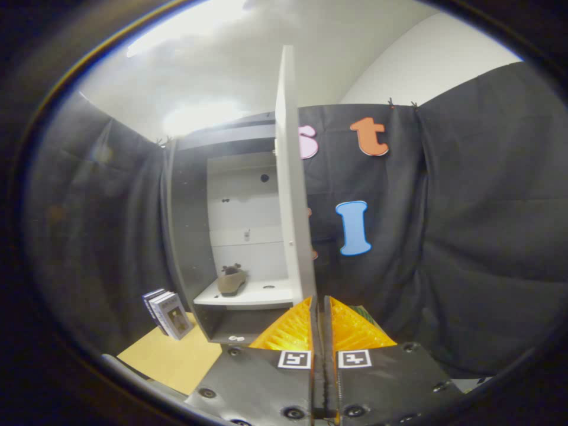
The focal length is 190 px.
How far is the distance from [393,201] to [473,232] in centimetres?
44.7

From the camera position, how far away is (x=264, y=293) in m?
0.576

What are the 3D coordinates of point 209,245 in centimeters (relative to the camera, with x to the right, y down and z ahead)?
(-32.4, 15.1, 77.7)

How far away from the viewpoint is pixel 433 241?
0.747m

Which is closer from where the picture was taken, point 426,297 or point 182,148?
point 182,148

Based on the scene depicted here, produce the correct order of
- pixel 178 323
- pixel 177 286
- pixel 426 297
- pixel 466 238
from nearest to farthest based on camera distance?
pixel 466 238 → pixel 178 323 → pixel 426 297 → pixel 177 286

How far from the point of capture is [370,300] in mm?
915

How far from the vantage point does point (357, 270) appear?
93.5 cm

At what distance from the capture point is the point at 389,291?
88.5 centimetres

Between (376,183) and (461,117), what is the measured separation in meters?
0.601

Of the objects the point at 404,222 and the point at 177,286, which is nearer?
the point at 404,222

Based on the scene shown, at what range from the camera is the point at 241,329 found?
60.2 cm

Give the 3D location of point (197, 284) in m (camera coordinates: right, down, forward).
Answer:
(-0.310, 0.273, 0.582)

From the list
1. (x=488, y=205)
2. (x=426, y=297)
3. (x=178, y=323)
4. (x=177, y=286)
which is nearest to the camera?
(x=488, y=205)

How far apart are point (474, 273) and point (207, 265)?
3.581 ft

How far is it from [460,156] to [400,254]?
0.652 metres

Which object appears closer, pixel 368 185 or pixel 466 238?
pixel 466 238

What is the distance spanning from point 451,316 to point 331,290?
2.259 ft

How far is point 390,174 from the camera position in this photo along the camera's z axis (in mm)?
862

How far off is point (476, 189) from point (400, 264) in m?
0.611

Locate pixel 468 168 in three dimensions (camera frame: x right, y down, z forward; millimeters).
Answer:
(719, -222, 490)

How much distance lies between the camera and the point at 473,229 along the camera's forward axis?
1.575 feet

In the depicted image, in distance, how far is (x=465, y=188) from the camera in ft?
1.715
